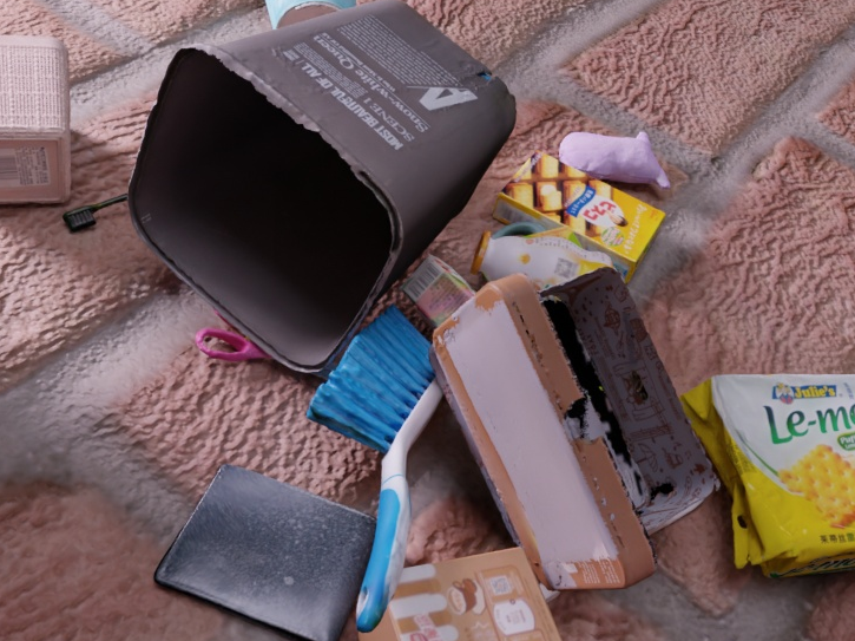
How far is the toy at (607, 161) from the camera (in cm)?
106.6
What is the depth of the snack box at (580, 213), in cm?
99.3
